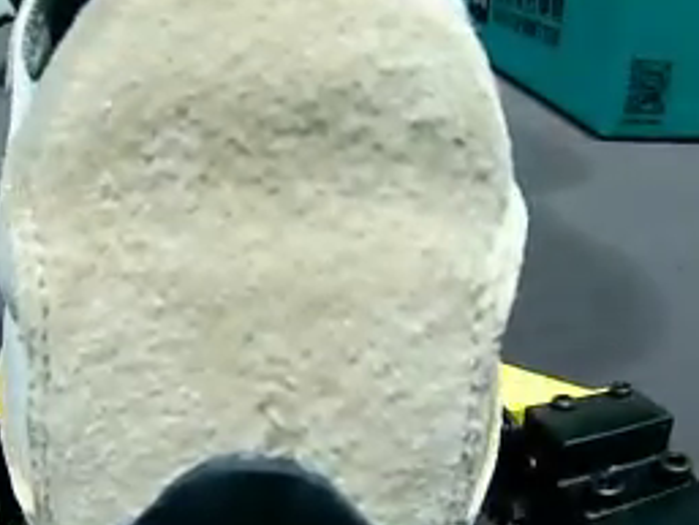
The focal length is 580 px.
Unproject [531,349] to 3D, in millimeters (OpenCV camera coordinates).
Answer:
(62, 31, 187)

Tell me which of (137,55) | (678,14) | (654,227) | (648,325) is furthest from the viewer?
(678,14)

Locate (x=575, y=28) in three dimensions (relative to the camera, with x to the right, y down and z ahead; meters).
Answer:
(0.183, -0.172, 0.401)

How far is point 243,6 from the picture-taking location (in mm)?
58

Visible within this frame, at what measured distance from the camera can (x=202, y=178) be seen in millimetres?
60

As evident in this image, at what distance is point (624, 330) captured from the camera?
0.20 metres

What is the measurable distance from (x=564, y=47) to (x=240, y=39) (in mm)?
432

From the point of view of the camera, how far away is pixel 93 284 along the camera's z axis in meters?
0.06

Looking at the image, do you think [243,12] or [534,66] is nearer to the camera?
[243,12]

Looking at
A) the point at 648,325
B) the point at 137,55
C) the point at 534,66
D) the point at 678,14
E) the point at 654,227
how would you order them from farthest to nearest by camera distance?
the point at 534,66 > the point at 678,14 > the point at 654,227 > the point at 648,325 > the point at 137,55

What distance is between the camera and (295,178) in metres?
0.06

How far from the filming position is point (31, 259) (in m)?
0.06

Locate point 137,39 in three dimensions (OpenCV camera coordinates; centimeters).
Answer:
(-2.3, -2.4, 5.7)

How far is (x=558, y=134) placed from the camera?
389 millimetres

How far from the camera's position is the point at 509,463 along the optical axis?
0.297 ft

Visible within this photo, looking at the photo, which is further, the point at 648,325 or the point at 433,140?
the point at 648,325

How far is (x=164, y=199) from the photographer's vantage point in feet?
0.20

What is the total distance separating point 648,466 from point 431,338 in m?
0.04

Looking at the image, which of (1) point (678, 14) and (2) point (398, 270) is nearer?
(2) point (398, 270)

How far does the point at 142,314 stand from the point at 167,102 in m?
0.02

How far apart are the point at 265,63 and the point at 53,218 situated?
0.098 feet

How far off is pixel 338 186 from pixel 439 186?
1.2cm
